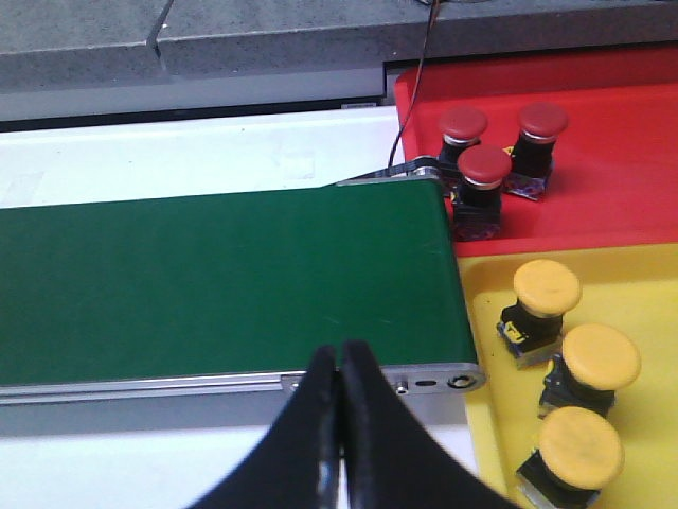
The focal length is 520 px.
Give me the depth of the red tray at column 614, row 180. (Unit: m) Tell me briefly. The depth of the red tray at column 614, row 180 is 0.460 meters.
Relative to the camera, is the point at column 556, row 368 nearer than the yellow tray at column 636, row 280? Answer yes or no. yes
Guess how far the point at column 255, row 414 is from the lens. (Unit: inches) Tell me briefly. In camera coordinates, the point at column 255, row 414 has a depth of 13.9 inches.
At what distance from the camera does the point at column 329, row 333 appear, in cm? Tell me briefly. From the lens, the point at column 329, row 333 is about 30.8 centimeters away.
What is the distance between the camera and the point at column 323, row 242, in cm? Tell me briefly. The range from the camera to the point at column 323, row 242 is 35.4 centimeters.
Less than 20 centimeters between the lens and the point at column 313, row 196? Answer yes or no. no
